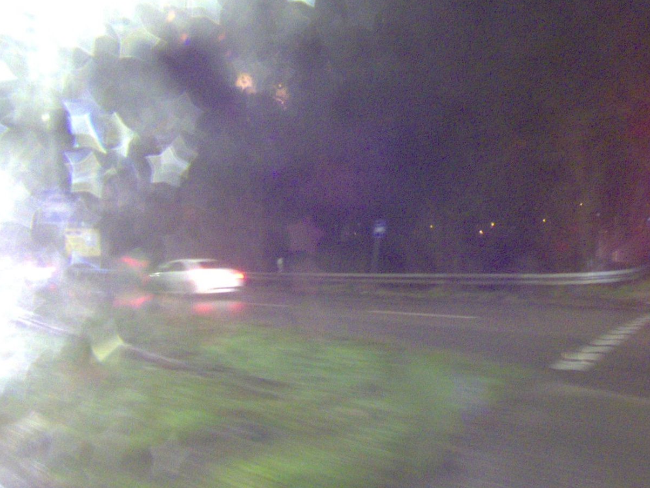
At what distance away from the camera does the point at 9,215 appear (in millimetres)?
9133

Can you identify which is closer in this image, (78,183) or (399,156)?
(78,183)

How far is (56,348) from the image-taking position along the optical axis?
7.85m

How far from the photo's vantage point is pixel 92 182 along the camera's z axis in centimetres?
972

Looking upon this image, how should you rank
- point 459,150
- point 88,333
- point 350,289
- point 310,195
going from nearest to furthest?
point 88,333 → point 350,289 → point 459,150 → point 310,195

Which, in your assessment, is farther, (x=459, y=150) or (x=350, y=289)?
(x=459, y=150)

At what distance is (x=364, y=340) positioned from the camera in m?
7.66

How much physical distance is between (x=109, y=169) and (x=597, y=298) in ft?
40.3

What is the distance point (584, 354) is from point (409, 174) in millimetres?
34532

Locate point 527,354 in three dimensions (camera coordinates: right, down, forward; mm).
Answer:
(2621, 1388, 6886)

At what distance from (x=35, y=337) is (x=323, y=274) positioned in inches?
604

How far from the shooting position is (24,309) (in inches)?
375

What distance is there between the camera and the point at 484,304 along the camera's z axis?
15.5m

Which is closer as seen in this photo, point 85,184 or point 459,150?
point 85,184

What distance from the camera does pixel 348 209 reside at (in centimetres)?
5633

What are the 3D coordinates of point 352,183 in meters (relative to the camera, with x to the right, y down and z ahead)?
(3.31, -6.87, 63.57)

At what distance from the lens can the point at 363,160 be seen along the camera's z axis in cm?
6339

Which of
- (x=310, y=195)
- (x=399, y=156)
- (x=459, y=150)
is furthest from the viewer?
(x=310, y=195)

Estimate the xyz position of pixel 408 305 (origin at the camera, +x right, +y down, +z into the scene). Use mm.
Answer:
(2421, 1736, 15450)

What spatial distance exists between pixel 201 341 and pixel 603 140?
50.5ft

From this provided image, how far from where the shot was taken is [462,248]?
58.5ft

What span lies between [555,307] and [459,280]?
10.6 ft

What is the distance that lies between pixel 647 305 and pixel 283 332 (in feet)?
32.1
